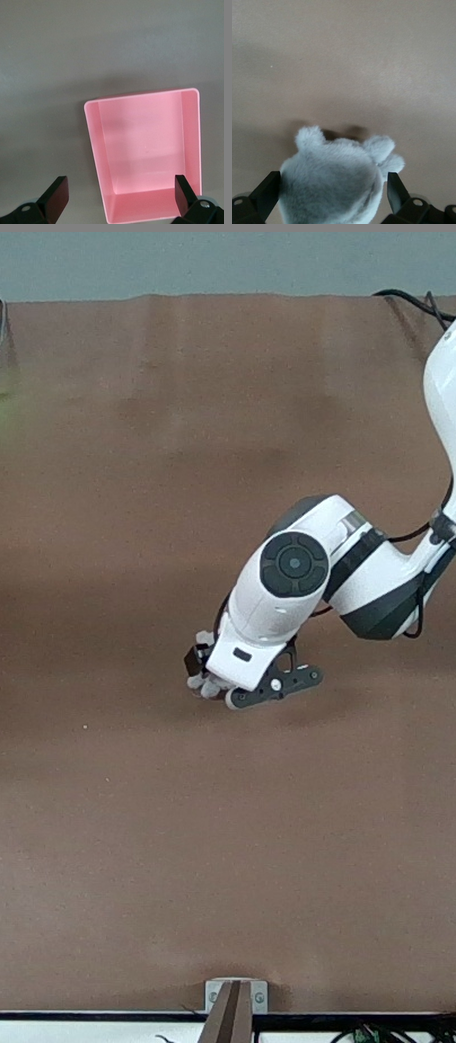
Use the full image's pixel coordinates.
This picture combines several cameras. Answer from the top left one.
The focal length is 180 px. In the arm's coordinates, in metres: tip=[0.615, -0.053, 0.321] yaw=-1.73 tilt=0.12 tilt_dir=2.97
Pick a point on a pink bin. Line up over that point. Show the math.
Pink bin: at (188, 135)
Where the gripper would land: (128, 106)
Offset right in the image ≈ 0.153 m
Offset up in the image ≈ -0.069 m
Image right, in the arm's axes = (cos(yaw), sin(yaw)) = (cos(-1.73), sin(-1.73)) = (-0.159, -0.987)
Image up, in the arm's axes = (-sin(yaw), cos(yaw)) = (0.987, -0.159)
Move = offset right × image right + offset up × image up = 0.153 × (-0.159, -0.987) + (-0.069) × (0.987, -0.159) = (-0.092, -0.140) m
Target = tip + move = (0.615, -0.053) + (-0.092, -0.140) = (0.523, -0.193) m
Distance to move = √((-0.092)² + (-0.140)²) = 0.168 m
Already lined up (within 0.02 m)? 0.168 ≥ 0.02, so no
